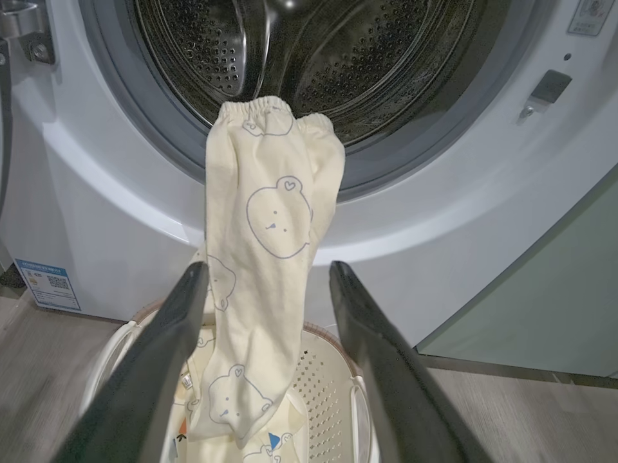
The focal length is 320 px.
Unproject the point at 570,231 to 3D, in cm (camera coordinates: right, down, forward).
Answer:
(26.5, 0.0, 34.4)

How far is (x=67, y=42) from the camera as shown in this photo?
0.212 m

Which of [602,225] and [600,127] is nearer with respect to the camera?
[600,127]

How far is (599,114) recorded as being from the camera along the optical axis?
0.255 m

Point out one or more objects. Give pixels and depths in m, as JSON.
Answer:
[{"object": "blue-white QR sticker", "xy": [47, 283], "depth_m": 0.397}]

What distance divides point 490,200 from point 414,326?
0.228 m

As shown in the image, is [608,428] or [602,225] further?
[608,428]

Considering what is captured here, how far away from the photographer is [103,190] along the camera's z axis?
0.291 metres

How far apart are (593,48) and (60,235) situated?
52.4cm

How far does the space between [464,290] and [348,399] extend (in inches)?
7.66

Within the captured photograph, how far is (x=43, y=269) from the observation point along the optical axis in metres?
0.375

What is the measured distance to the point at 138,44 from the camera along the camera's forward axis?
0.246m

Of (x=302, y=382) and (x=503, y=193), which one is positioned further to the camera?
(x=302, y=382)

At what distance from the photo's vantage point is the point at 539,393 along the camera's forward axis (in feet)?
2.181

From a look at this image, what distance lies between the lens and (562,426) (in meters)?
0.623

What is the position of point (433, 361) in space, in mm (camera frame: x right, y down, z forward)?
(232, 246, 624)

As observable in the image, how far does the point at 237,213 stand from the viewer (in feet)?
0.952

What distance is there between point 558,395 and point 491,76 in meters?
0.720
